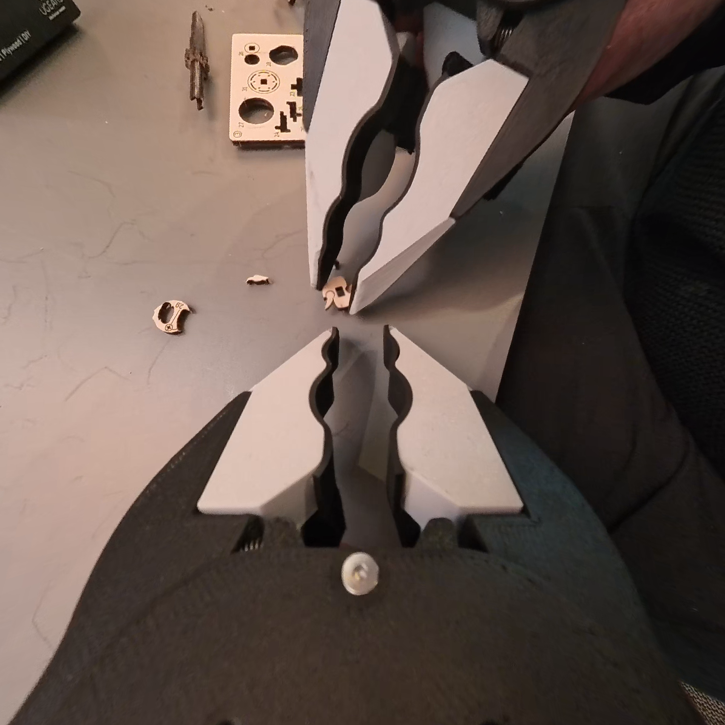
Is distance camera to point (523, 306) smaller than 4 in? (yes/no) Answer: no
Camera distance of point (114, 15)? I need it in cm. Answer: 21.5 cm
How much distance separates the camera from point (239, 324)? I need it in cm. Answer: 16.1 cm
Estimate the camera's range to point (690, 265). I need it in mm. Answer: 137 mm
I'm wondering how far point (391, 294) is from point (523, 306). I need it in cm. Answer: 7.5 cm
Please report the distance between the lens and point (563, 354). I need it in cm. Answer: 16.4 cm
